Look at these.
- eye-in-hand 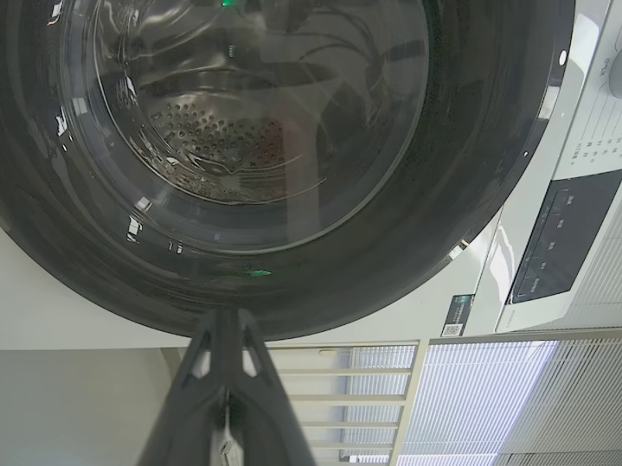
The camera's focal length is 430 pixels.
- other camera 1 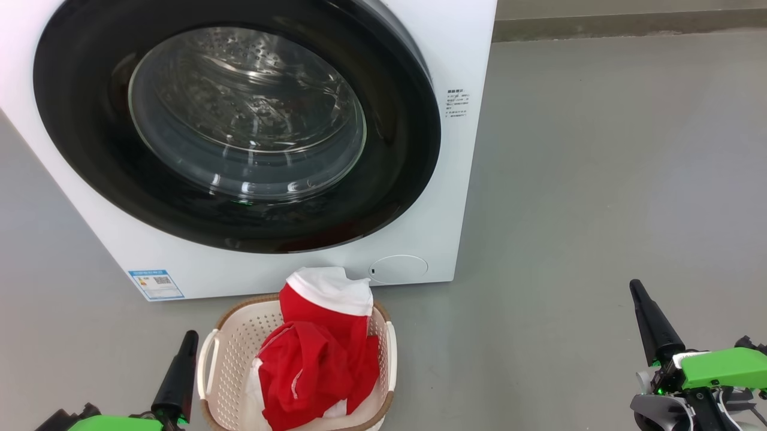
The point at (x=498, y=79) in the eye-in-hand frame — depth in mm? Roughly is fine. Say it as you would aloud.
Three hundred fifteen millimetres
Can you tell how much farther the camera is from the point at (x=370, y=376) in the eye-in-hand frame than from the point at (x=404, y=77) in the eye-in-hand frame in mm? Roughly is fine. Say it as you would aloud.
One thousand eight millimetres
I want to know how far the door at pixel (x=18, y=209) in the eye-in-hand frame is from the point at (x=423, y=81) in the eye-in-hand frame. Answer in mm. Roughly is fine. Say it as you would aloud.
Three hundred thirty-one millimetres
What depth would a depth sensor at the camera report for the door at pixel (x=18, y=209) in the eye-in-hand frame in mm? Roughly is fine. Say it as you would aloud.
Three hundred four millimetres
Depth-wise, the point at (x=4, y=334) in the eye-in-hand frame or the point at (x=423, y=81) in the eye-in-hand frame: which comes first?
The point at (x=423, y=81) in the eye-in-hand frame
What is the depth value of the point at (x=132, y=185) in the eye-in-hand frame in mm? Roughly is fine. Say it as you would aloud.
Three hundred sixty-one millimetres
